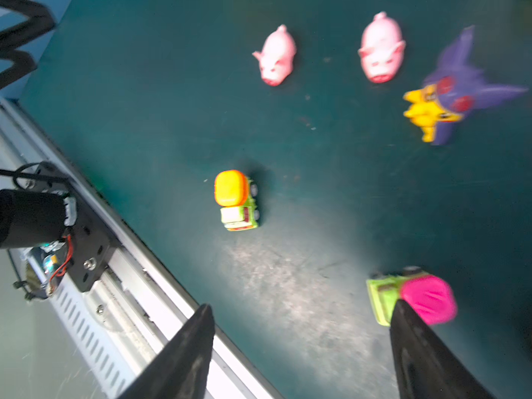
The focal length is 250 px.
Q1. Moving sideways at a steady speed, the pink plastic pig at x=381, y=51 would exit the picture quickest by heading which way, right or left?
A: left
B: right
A1. B

Q2. From the camera's viewpoint, would 'go left of the orange-topped car' be a good hint for finding the pink plastic pig?
A: yes
B: no
A2. B

Q3. If you rotated this photo by 180 degrees, would the orange-topped car be the higher of the two, compared with the pink plastic pig?
A: yes
B: no
A3. A

Q4. Camera's-eye view: which sideways move, left or right, would carry the gripper clear of the orange-topped car?
A: left
B: right
A4. B

